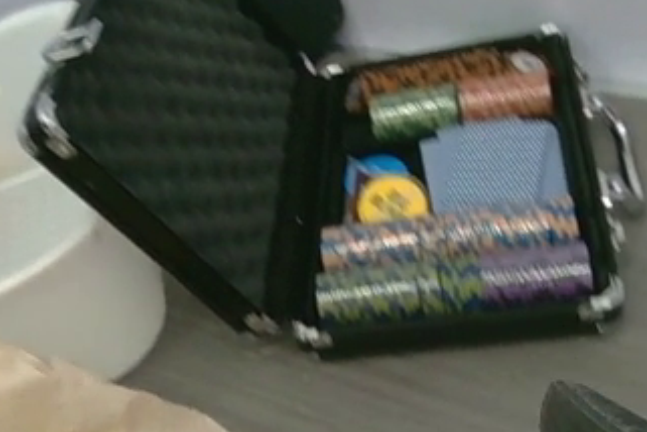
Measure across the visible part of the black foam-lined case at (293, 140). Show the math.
Real size: about 35.5 cm
Opposite edges: (47, 51), (615, 257)
Size in pixels = sqrt((615 - 47)^2 + (257 - 51)^2) = 604 px
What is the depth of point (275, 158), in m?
0.67
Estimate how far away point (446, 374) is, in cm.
55.8
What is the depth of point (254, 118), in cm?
66.2
